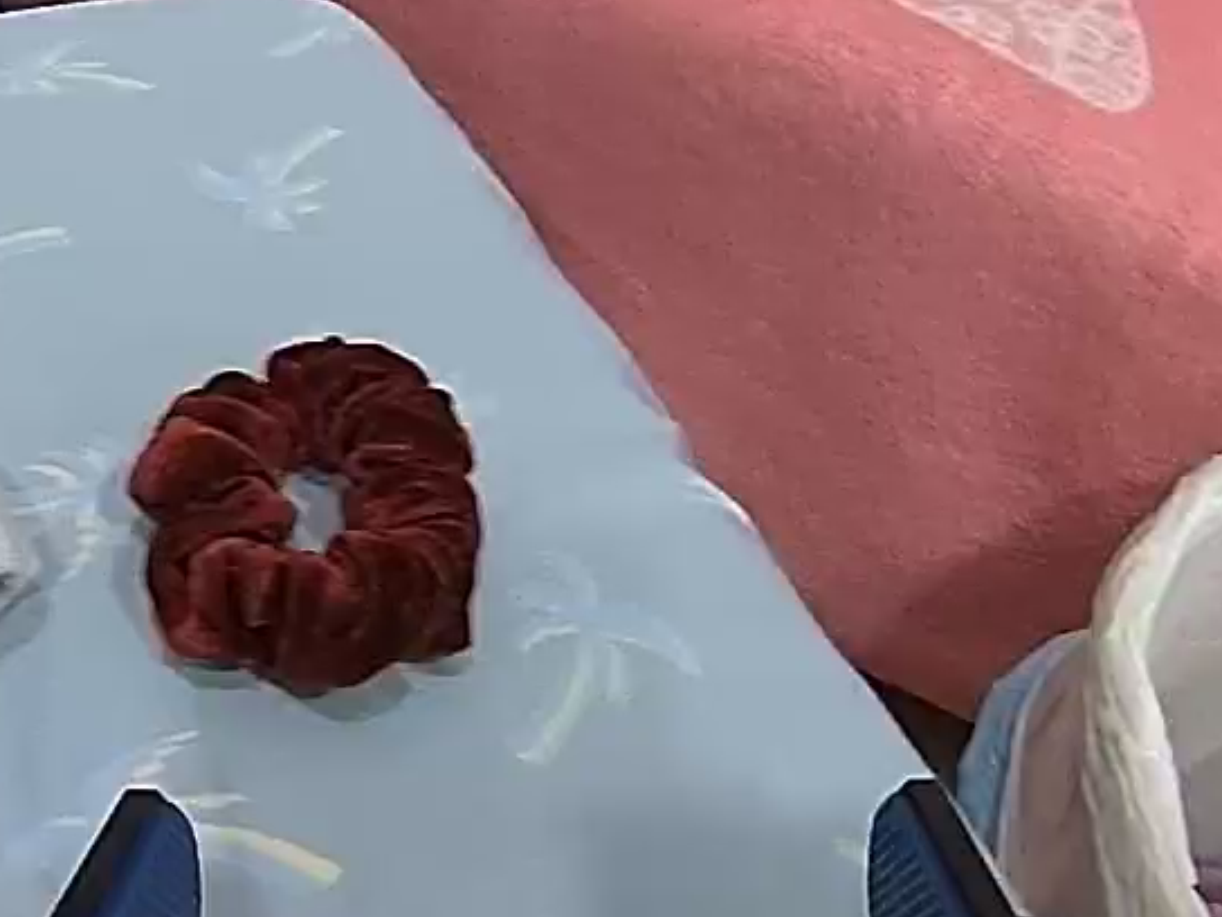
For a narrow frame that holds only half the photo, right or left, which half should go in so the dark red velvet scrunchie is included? left
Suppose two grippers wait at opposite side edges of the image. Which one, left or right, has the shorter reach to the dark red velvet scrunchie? left
